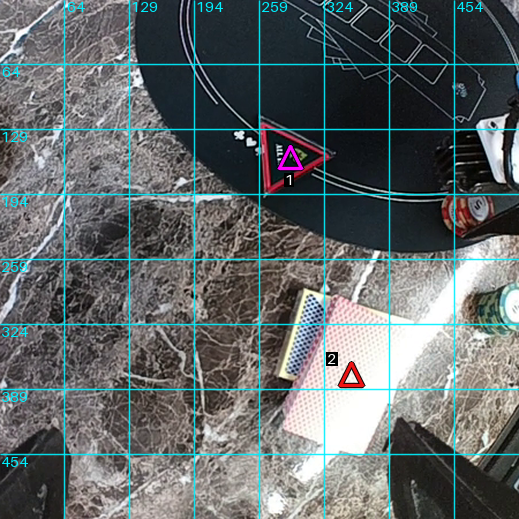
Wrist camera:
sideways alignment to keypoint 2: right by 8.5 cm
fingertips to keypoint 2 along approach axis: 12.6 cm
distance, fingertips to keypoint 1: 25.4 cm
